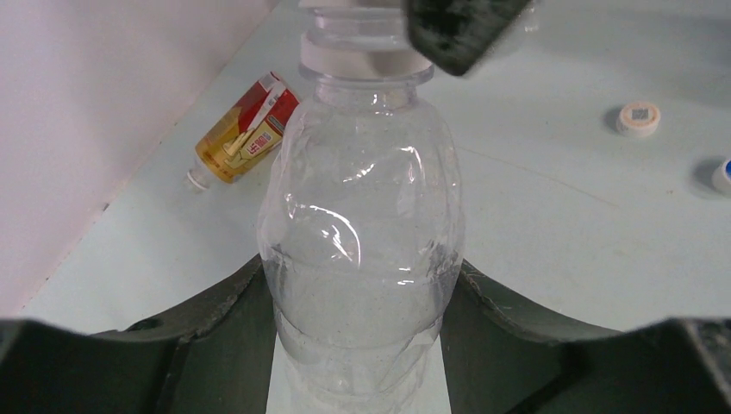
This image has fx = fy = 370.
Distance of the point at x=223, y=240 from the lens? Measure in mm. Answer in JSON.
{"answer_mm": 456}
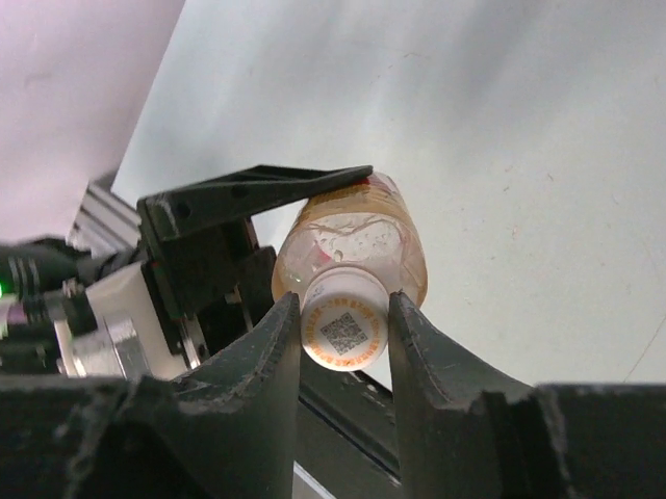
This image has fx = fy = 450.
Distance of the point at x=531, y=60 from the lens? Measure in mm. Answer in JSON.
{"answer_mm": 394}
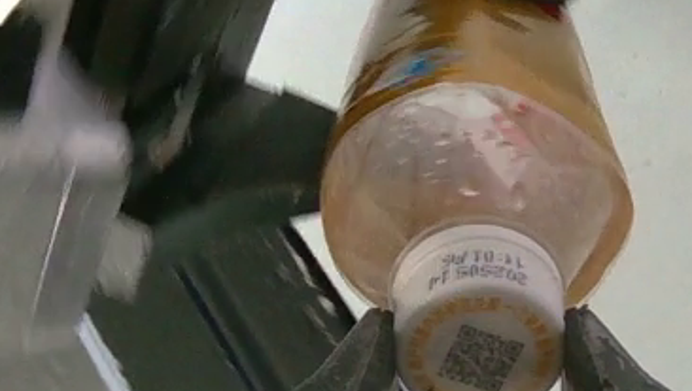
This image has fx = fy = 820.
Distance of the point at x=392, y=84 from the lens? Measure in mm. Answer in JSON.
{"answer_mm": 171}
